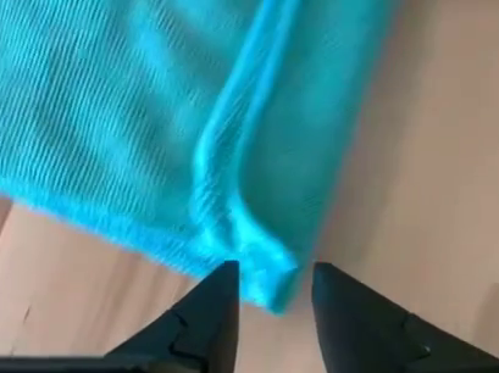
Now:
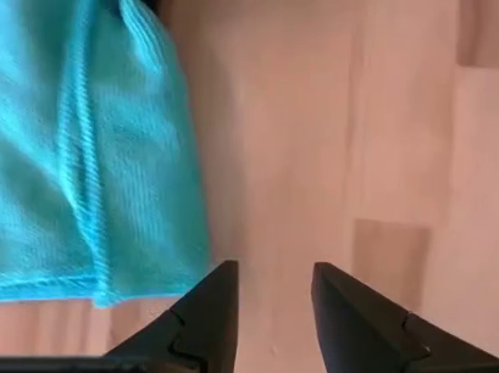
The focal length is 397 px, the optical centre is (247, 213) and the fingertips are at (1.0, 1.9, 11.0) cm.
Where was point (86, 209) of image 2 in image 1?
[211, 178]
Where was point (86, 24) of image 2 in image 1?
out of view
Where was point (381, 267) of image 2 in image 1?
out of view
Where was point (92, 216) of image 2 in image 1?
[211, 187]
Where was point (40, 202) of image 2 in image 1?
[157, 147]
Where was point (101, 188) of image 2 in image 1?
[239, 167]
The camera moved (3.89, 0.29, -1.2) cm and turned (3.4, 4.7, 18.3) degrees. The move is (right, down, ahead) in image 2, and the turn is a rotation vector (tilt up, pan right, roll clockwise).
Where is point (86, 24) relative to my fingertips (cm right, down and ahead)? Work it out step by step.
Match in image 1: out of view, so can't triangulate
Depth by eye ≈ 15.0 cm
Right of the camera = (x - centre x) × depth / focal length = (86 - 247) × 15.0 / 397 = -6.1 cm
Down from the camera = (y - centre y) × depth / focal length = (24 - 213) × 15.0 / 397 = -7.1 cm
Offset = (right, down, depth) - fingertips = (-6.1, -7.1, 15.0) - (1.0, 1.9, 11.0) = (-7.1, -9.0, 4.0) cm
Would the fingertips close on that exact spot? no
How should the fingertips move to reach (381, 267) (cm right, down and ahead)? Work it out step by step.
Match in image 1: out of view, so can't triangulate
Depth by eye ≈ 16.0 cm
Right of the camera = (x - centre x) × depth / focal length = (381 - 247) × 16.0 / 397 = 5.4 cm
Down from the camera = (y - centre y) × depth / focal length = (267 - 213) × 16.0 / 397 = 2.2 cm
Offset = (right, down, depth) - fingertips = (5.4, 2.2, 16.0) - (1.0, 1.9, 11.0) = (4.4, 0.3, 5.0) cm
Would the fingertips close on that exact spot? no
